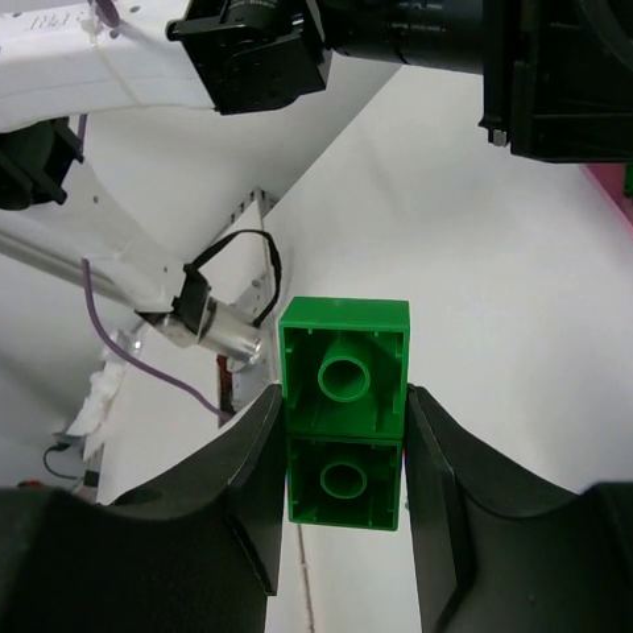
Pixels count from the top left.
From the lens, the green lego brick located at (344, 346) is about 13 cm away.
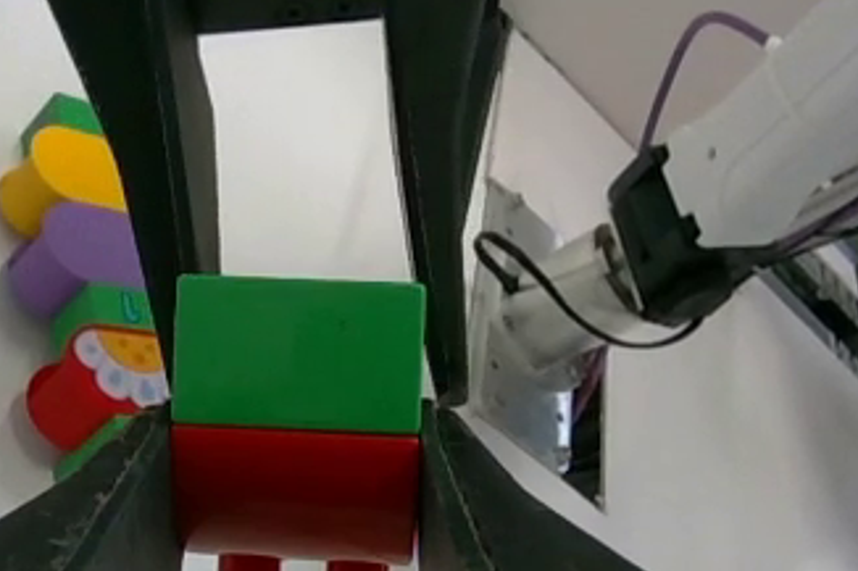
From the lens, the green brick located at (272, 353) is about 13 cm away.
